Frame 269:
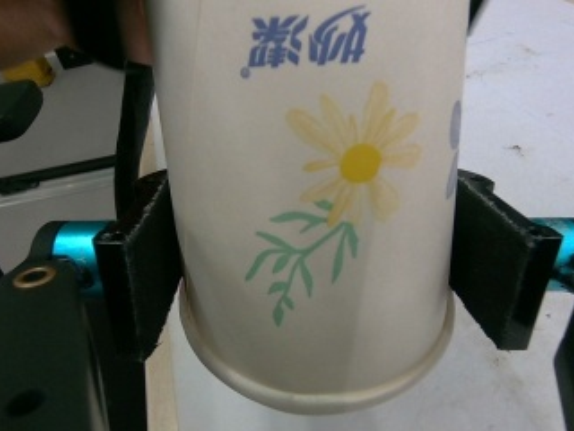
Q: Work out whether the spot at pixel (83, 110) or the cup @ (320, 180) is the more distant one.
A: spot at pixel (83, 110)
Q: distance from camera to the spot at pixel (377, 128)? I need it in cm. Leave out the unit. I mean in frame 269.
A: 6.8
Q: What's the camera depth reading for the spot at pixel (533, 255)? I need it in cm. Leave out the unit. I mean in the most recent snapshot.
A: 7.8
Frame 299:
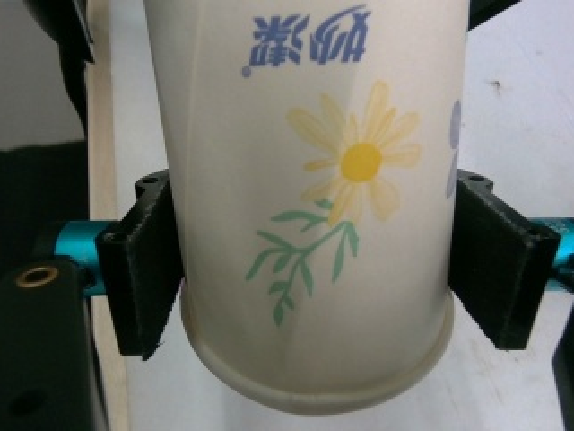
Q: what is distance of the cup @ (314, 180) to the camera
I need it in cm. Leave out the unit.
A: 6.9
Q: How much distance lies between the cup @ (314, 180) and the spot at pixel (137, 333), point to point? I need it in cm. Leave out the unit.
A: 4.9
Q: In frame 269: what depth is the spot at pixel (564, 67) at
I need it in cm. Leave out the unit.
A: 36.2
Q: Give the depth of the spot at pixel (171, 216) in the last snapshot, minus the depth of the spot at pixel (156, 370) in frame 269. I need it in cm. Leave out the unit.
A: -9.3
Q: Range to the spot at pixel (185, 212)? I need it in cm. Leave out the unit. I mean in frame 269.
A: 8.1
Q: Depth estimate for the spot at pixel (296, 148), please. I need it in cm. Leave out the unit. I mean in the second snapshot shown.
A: 6.8
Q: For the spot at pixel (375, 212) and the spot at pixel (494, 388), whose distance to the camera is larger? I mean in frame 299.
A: spot at pixel (494, 388)
